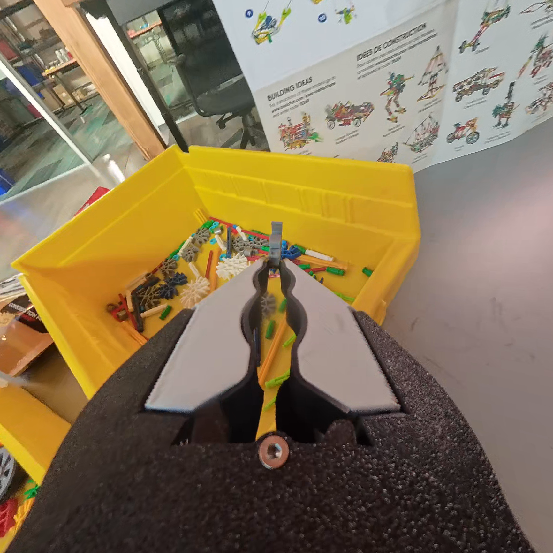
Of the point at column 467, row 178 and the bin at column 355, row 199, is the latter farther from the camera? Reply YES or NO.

NO

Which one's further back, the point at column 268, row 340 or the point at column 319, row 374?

point at column 268, row 340

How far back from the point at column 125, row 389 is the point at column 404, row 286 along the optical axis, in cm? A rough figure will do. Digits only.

16

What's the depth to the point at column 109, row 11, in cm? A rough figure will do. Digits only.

116

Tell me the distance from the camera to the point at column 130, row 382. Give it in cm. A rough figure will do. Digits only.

7

